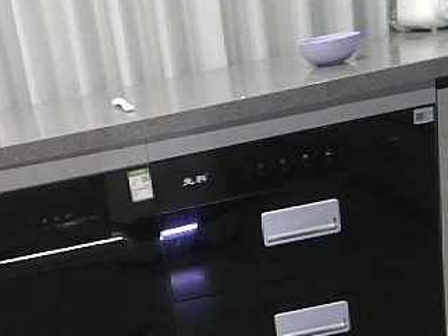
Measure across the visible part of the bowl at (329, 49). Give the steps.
True span ~ 12.4 cm
Endpoints: (302, 54), (356, 45)
Span in the image = sqrt((356 - 302)**2 + (54 - 45)**2) = 55 px
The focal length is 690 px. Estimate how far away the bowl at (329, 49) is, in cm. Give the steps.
Distance from the camera = focal length * true span / span in the image = 690 * 12.4 / 55 = 155.6 cm
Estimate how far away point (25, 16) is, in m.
1.904
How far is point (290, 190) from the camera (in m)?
1.445
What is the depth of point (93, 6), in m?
1.940
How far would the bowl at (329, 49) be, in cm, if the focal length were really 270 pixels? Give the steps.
Distance from the camera = focal length * true span / span in the image = 270 * 12.4 / 55 = 60.9 cm
